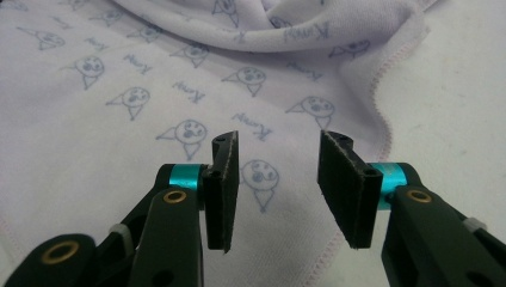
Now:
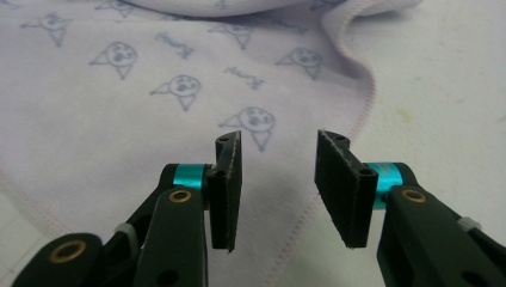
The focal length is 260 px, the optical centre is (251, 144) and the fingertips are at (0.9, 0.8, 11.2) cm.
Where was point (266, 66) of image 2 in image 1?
[276, 113]
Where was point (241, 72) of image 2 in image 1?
[250, 119]
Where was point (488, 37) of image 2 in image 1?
[491, 81]
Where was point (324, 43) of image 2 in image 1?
[339, 92]
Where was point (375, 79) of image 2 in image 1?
[392, 132]
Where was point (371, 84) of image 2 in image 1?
[389, 137]
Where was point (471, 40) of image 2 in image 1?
[473, 83]
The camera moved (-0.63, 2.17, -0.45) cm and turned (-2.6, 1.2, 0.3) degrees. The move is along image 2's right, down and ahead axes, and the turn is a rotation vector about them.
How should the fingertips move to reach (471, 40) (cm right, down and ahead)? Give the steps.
In image 1: (473, 83)
Lens distortion: small
Corrected for the turn = (473, 83) rotated by (2.6, -1.2, -0.3) degrees = (466, 70)
Disparity in y = 70 − 40 = 30 px
Pixels from centre = 70 − 144 = -74 px
Depth = (focal length × move down − pixels from centre × move ahead) ÷ disparity = (260 × 2.17 − (-74) × (-0.45)) ÷ 30 = (564.2 − 33.3) ÷ 30 = 530.9 ÷ 30 = 17.7 cm
Right of the camera ≈ 15.1 cm
Down from the camera ≈ -7.2 cm
Offset = (right, down, depth) − fingertips = (15.1, -7.2, 17.7) − (0.9, 0.8, 11.2) = (14.2, -8.0, 6.5) cm
Between the fingers? no
